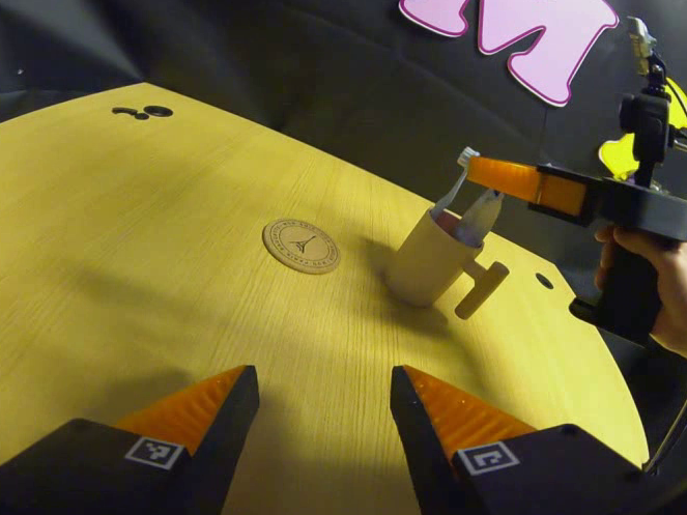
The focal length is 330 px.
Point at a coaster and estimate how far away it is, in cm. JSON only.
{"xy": [303, 247], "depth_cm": 35.7}
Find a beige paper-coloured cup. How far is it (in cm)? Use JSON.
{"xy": [431, 260], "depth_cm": 32.8}
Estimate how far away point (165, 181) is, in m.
0.346
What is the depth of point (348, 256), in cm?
38.6
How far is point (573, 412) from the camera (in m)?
0.270
